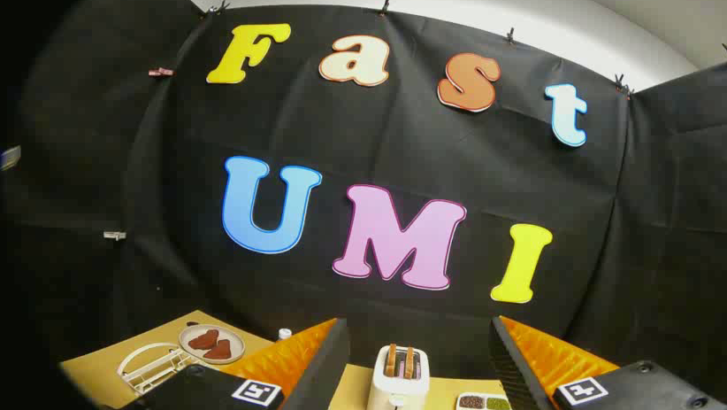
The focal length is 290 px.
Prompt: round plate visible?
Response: yes

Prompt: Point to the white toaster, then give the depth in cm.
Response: (397,383), 47.7 cm

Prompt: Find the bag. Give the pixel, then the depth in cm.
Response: not found

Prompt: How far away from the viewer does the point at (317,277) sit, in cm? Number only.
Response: 82.5

